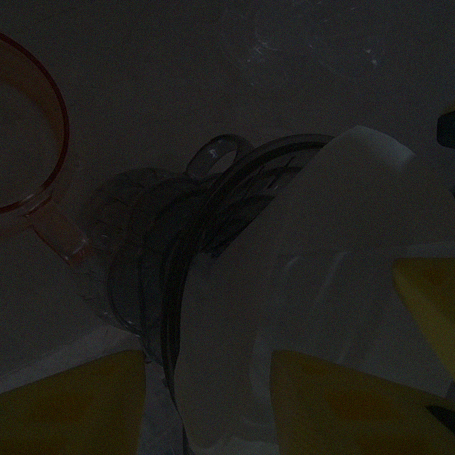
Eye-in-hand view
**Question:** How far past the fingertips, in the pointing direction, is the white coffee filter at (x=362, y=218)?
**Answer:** about 49 mm

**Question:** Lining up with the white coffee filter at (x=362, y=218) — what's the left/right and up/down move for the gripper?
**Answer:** 54 mm to the right, 19 mm up

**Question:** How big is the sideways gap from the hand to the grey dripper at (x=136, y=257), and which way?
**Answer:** 31 mm to the left

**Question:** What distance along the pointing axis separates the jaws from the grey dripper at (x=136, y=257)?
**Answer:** about 73 mm

